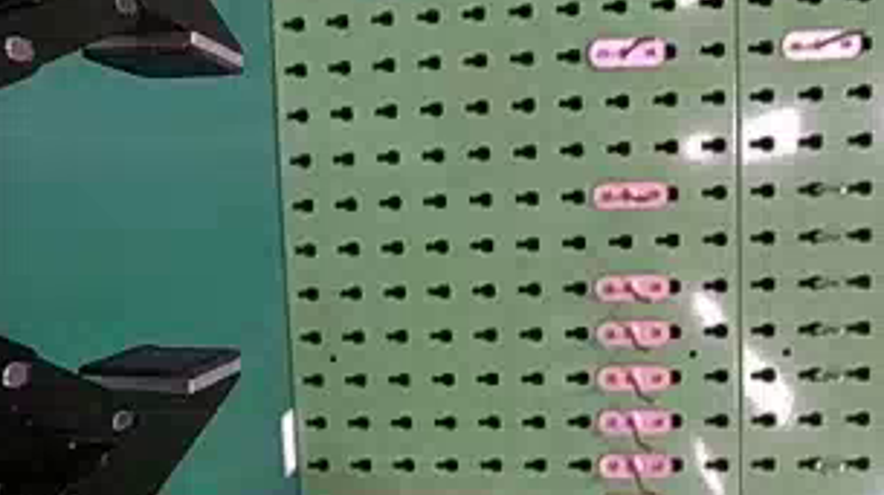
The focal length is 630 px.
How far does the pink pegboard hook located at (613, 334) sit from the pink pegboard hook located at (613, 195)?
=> About 15.0 centimetres
